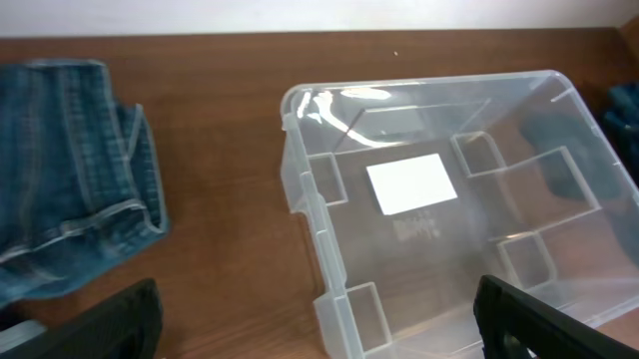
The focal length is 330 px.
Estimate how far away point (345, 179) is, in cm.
43.1
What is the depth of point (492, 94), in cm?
41.1
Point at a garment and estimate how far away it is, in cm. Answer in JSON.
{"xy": [83, 209], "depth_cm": 27.9}
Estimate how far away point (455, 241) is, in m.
0.44
